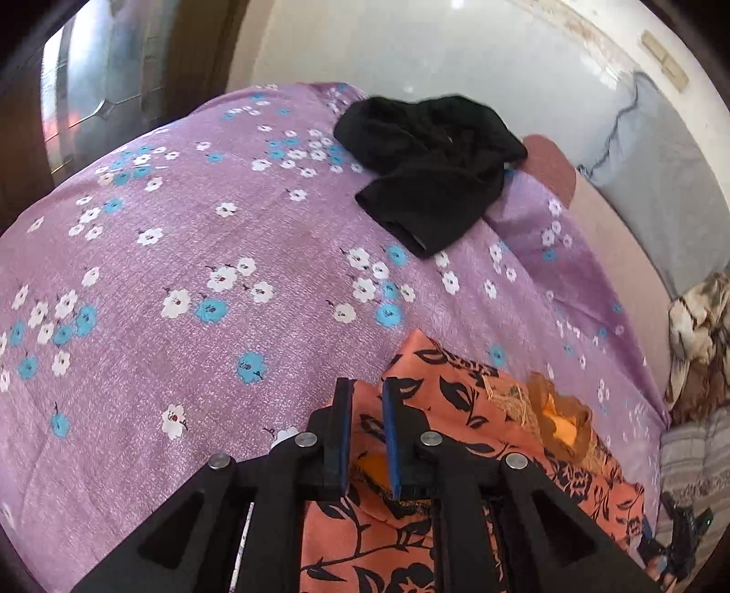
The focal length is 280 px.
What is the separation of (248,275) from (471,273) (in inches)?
10.19

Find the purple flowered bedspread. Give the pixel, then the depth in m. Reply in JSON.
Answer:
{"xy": [182, 273], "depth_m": 0.190}

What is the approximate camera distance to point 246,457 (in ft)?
0.47

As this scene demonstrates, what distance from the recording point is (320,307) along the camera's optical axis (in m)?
0.22

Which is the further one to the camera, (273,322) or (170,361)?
(273,322)

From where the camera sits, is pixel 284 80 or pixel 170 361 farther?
pixel 284 80

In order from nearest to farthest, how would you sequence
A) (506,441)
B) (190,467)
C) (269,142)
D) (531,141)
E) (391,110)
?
(190,467)
(506,441)
(391,110)
(269,142)
(531,141)

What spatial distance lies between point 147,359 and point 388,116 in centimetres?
36.1

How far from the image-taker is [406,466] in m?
0.07

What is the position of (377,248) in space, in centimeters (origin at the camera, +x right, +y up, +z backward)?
(1.5, 6.8, -28.7)

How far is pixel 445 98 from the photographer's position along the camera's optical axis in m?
0.38

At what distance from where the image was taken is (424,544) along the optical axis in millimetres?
127

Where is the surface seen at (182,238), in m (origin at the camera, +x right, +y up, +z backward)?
(-0.161, 0.067, -0.206)

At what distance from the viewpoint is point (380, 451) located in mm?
137

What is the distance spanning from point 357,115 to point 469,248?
9.02 inches

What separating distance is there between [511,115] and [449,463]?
2.387 ft

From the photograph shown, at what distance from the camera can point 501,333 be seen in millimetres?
298

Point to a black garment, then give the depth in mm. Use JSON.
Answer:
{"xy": [429, 168], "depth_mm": 301}

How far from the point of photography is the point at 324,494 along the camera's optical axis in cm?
6.5
